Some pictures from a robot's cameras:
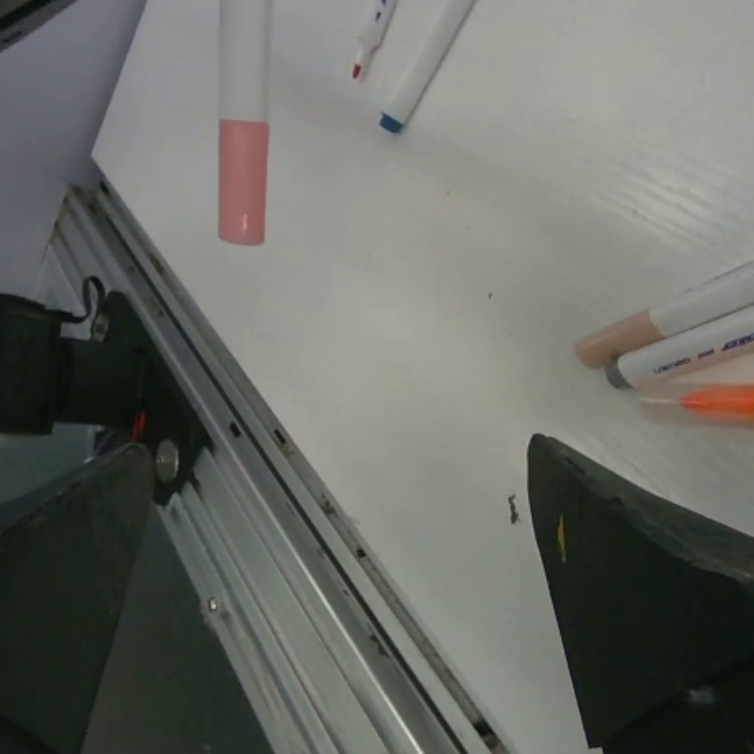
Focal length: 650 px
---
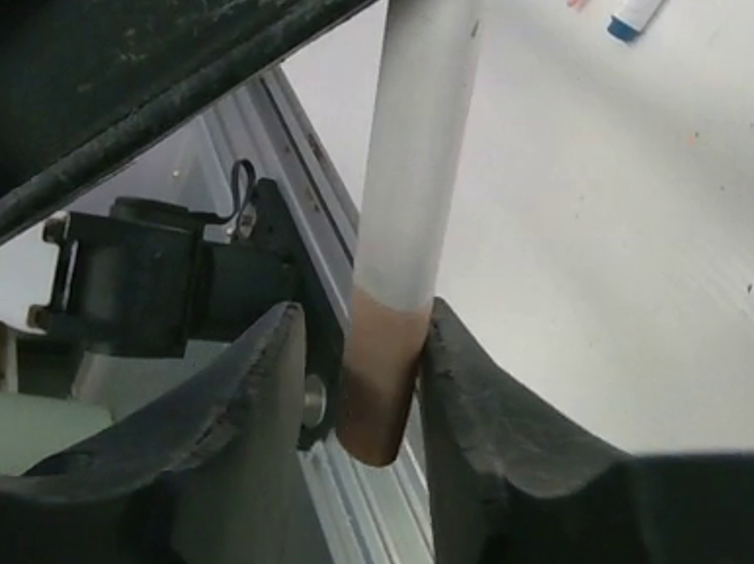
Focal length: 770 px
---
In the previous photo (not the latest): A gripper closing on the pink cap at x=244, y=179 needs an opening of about 1.1 centimetres.
